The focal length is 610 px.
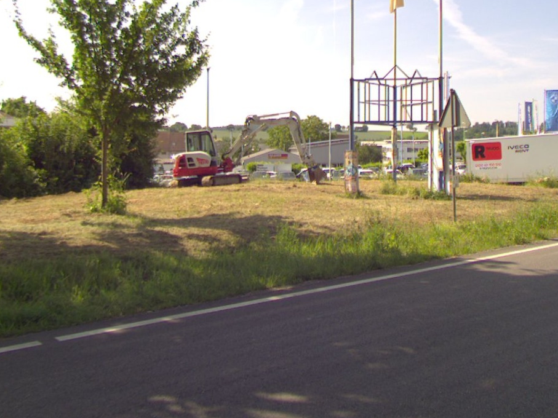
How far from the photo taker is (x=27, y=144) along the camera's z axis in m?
24.7

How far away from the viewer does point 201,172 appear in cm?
2607

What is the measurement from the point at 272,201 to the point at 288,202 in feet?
1.64

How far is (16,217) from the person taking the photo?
1338cm

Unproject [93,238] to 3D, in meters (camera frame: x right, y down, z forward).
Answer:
(-3.09, 0.46, 10.23)

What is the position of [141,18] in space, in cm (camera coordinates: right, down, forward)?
(-290, -385, 1252)

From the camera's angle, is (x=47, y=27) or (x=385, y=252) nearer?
(x=385, y=252)

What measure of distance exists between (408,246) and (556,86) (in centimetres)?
4988

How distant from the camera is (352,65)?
22.4 m

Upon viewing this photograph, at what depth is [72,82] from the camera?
1354cm

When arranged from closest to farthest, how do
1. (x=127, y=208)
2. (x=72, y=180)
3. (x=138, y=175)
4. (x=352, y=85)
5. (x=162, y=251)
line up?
(x=162, y=251)
(x=127, y=208)
(x=352, y=85)
(x=72, y=180)
(x=138, y=175)

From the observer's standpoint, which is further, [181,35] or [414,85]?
[414,85]

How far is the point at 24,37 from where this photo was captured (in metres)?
12.8

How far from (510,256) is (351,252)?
269 centimetres

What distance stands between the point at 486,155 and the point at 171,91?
86.4 feet

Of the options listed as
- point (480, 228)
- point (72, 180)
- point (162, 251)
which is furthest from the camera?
point (72, 180)

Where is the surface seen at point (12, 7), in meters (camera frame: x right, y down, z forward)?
(-5.63, -4.10, 12.52)

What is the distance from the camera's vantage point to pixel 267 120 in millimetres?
26964

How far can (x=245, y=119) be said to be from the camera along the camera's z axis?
26.7m

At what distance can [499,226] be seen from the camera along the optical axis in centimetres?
1282

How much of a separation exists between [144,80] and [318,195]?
740 cm

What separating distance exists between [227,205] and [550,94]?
154ft
